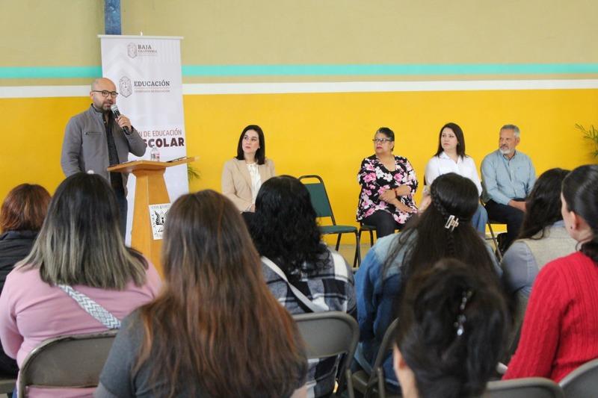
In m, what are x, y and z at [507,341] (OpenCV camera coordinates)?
(0.33, 0.22, 1.00)

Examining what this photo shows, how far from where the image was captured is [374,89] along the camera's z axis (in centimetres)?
680

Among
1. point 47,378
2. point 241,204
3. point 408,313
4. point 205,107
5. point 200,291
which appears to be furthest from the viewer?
point 205,107

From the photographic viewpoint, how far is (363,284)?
2227 millimetres

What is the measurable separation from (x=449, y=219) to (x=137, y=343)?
118 cm

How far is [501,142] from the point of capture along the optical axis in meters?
5.99

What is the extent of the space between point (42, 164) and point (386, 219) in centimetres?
328

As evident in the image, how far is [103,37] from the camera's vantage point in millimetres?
5750

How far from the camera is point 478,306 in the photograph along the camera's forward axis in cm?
93

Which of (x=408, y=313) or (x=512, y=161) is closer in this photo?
(x=408, y=313)

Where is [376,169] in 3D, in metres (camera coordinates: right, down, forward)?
(0.67, -0.25, 5.60)

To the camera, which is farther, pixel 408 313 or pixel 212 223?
pixel 212 223

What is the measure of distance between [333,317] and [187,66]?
503cm

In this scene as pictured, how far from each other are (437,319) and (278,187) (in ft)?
4.04

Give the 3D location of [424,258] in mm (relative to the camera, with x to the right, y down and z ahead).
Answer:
(402, 192, 2062)

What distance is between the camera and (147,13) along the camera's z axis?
624cm

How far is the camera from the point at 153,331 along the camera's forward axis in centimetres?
124

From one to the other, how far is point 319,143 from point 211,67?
1.36m

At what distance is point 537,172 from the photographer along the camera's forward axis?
23.3ft

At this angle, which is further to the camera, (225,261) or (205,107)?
(205,107)

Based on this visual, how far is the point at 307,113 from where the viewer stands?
670cm

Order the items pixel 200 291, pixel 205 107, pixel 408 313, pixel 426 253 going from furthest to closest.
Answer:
pixel 205 107, pixel 426 253, pixel 200 291, pixel 408 313

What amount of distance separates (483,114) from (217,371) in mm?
6281
